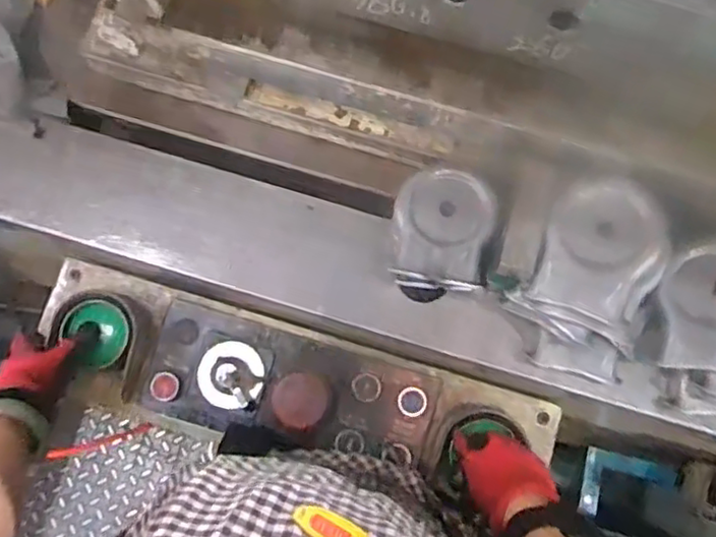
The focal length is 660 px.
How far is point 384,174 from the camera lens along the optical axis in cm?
70.2

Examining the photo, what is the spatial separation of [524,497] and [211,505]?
0.985 feet

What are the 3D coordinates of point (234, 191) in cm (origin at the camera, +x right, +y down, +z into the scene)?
(-12.8, -7.9, 68.5)

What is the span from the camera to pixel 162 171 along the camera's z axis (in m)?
0.69

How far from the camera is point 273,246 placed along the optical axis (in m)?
0.68

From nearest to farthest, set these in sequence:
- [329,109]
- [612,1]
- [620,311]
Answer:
[612,1], [620,311], [329,109]

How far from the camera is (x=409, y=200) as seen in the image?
0.62m

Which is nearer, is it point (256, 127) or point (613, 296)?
point (613, 296)

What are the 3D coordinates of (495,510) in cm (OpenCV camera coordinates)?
(10.9, 19.2, 52.5)

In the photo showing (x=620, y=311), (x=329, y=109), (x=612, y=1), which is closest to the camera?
(x=612, y=1)

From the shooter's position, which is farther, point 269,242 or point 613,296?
point 269,242

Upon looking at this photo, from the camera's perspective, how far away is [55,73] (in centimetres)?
67.8

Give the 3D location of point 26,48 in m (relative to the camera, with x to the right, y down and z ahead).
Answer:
(-0.334, -0.222, 0.668)

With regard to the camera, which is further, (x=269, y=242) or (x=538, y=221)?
(x=269, y=242)

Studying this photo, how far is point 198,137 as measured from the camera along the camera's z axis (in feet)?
2.35

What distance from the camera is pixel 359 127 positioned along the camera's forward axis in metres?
0.66

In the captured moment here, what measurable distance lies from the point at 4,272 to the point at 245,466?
32.39 inches

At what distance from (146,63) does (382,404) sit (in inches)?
16.88

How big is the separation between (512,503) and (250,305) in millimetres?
322

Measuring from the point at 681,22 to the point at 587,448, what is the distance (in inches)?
29.85

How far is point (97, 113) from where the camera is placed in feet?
2.29

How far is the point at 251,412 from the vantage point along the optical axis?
68.3 centimetres

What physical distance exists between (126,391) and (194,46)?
1.135 feet
